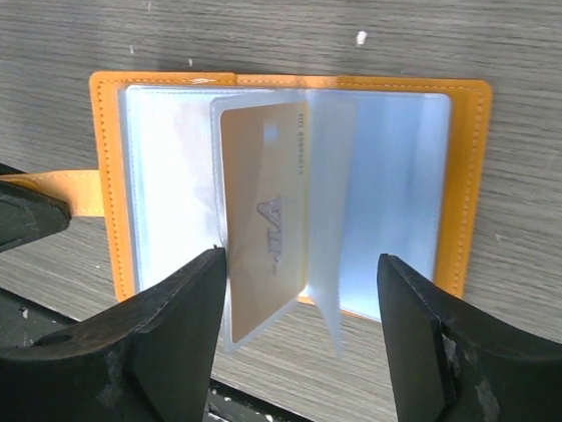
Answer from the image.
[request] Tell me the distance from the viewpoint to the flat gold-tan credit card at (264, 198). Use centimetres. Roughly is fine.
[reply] Around 16 cm.
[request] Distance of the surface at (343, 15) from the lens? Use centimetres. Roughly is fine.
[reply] About 17 cm from the camera.
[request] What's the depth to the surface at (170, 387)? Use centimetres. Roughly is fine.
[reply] That's 9 cm.
